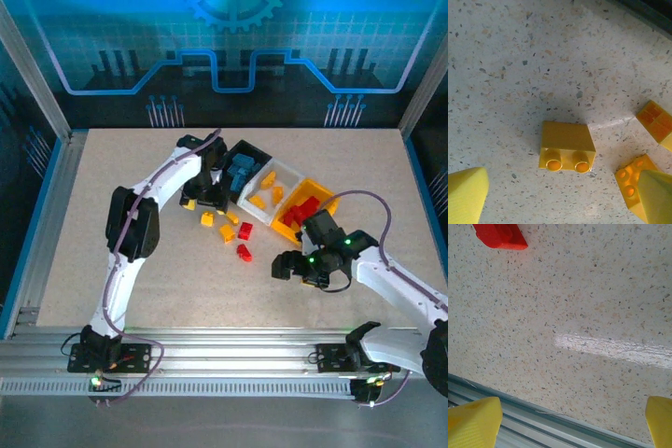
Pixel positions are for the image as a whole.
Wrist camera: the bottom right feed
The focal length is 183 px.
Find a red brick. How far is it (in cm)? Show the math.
Position in the image: (499, 235)
Opposite edges: (477, 236), (523, 236)
Size in pixels = 523 - 477 = 46 px
Actual size ~ 3.9 cm
Depth = focal length * actual size / size in pixels = 183 * 3.9 / 46 = 15.5 cm
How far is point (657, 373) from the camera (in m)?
0.153
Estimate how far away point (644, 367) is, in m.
0.156
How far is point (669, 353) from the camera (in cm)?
14.3
